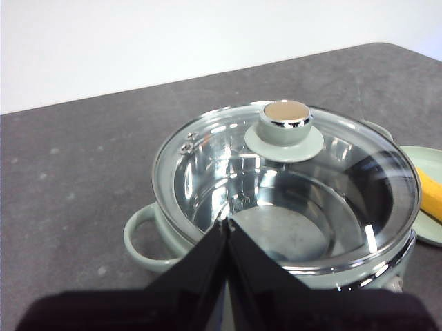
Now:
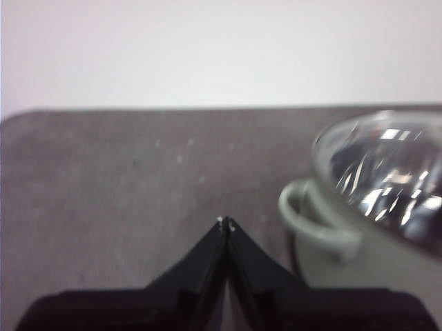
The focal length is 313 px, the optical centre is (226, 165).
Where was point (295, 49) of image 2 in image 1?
[149, 24]
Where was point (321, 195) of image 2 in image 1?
[163, 222]
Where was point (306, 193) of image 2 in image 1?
[154, 217]
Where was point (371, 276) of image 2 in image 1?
hidden
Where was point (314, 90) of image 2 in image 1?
[180, 64]
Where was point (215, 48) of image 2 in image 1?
[59, 34]
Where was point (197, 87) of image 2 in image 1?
[51, 81]
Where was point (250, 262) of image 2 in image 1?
on the gripper
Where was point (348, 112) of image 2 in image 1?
[216, 82]
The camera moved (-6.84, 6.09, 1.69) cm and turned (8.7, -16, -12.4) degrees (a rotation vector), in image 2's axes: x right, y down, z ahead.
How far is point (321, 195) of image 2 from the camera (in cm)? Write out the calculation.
Match in image 1: (163, 222)
Lens distortion: small
Corrected for the turn = (163, 222) rotated by (-8.7, 16, 12.4) degrees = (234, 265)
Shift in x = 234 - 321 = -87 px
Pixels from centre = 234 - 226 = 8 px
Depth = (focal length * move right - pixels from centre * move ahead) / shift = (313 * (-6.84) - 8 * 1.69) / (-87) = (-2140.92 - 13.52) / (-87) = -2154.44 / (-87) = 24.8 cm
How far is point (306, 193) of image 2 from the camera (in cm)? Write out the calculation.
Match in image 1: (154, 217)
Lens distortion: small
Corrected for the turn = (154, 217) rotated by (-8.7, 16, 12.4) degrees = (227, 258)
Shift in x = 227 - 306 = -79 px
Pixels from centre = 227 - 226 = 1 px
Depth = (focal length * move right - pixels from centre * move ahead) / shift = (313 * (-6.84) - 1 * 1.69) / (-79) = (-2140.92 - 1.69) / (-79) = -2142.61 / (-79) = 27.1 cm
